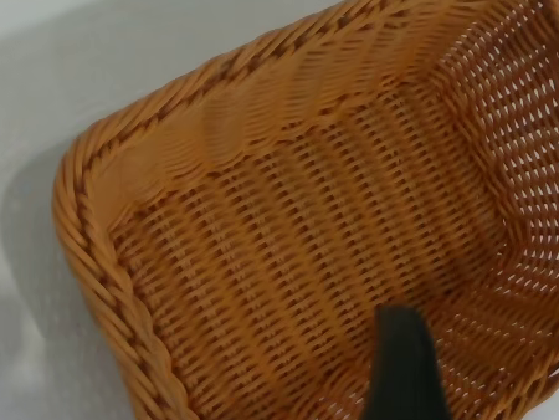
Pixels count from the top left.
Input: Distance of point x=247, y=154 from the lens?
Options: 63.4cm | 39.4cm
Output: 39.4cm
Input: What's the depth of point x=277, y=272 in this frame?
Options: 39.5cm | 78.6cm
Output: 39.5cm
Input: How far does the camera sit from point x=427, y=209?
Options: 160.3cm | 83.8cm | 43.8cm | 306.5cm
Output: 43.8cm
